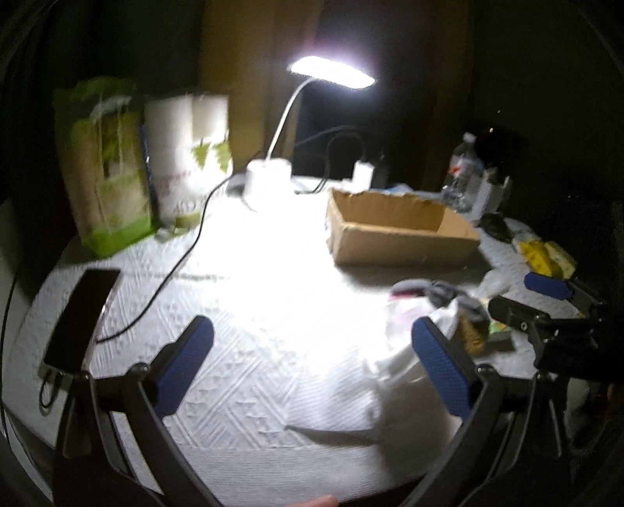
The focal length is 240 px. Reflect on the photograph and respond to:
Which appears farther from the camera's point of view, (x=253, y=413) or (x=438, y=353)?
(x=253, y=413)

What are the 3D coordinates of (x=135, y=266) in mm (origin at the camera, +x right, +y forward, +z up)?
(-244, 268, -20)

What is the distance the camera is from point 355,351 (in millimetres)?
210

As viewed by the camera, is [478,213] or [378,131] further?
[378,131]

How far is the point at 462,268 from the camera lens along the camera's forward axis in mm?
377

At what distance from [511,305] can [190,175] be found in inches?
15.73

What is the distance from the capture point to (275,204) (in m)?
0.438

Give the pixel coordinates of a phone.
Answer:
(82, 312)

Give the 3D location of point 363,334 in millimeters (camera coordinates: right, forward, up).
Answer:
(55, 235, -87)

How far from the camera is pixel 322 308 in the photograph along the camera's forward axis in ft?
0.905

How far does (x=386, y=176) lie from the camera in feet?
1.704

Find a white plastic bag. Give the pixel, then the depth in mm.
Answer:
[406,350], 160 mm

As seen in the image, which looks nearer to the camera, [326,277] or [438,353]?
[438,353]

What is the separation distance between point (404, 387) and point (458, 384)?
17.0 cm

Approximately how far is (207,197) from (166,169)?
87 millimetres

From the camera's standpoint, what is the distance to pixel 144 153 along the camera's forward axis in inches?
10.29

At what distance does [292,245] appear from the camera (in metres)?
0.361

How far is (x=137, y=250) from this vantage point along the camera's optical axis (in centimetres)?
29.0

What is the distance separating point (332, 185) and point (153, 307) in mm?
476
